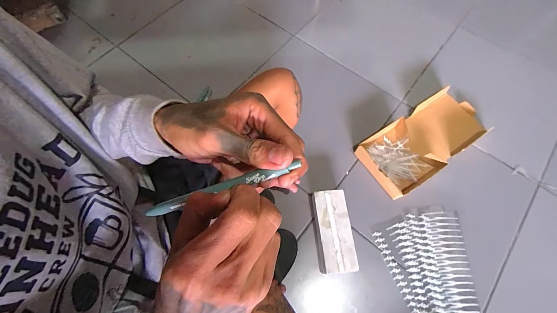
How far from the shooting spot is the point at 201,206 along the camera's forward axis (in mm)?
197

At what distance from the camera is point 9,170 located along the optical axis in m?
0.213

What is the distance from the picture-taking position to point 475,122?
711 millimetres

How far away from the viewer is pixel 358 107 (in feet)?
2.376

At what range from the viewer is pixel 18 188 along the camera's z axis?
218mm

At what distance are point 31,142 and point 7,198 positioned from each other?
67 millimetres

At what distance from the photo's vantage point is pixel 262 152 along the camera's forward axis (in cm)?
19.8

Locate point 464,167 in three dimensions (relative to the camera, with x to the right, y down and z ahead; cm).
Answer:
(48.2, 2.7, 67.6)

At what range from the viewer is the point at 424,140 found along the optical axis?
0.709m

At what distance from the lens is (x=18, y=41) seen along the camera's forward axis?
252mm

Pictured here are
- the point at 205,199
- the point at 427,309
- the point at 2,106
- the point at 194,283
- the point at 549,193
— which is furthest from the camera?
the point at 549,193

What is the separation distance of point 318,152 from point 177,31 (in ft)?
2.073

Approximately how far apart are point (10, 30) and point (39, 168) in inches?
5.19

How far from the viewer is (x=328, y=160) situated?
2.192ft

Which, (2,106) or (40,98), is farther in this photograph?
(40,98)

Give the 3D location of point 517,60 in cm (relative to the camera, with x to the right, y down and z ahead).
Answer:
(70.3, -28.1, 76.6)

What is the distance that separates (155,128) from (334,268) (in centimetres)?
47.4

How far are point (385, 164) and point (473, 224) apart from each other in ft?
0.811

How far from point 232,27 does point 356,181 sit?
2.083 ft

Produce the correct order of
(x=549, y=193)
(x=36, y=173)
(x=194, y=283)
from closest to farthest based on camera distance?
(x=194, y=283) → (x=36, y=173) → (x=549, y=193)

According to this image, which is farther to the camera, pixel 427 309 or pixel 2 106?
pixel 427 309

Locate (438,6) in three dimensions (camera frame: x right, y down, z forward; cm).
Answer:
(54.6, -51.1, 89.0)

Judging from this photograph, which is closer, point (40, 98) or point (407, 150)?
point (40, 98)
